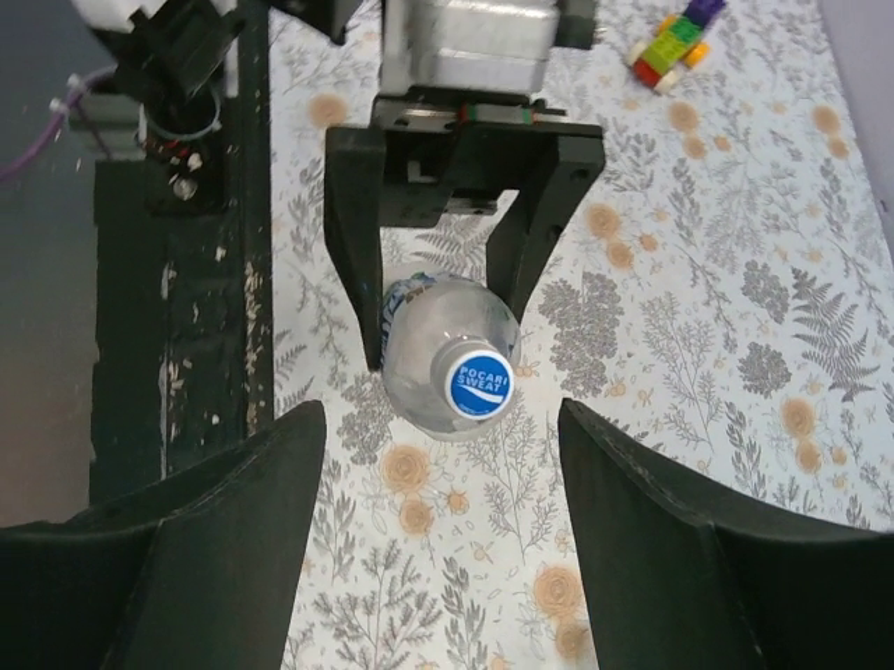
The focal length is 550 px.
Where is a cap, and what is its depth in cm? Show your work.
Location: (472, 376)
Endpoints: (444, 348), (503, 408)
Size in the image = sqrt((503 - 444)^2 + (408 - 348)^2) = 84 px
True size: about 3.4 cm
Distance from the camera = focal length * true size / size in the image = 550 * 3.4 / 84 = 22.3 cm
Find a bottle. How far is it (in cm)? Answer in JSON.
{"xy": [451, 341], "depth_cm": 23.2}
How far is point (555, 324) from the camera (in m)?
0.539
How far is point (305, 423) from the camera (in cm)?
12.5
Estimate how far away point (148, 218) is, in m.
0.489
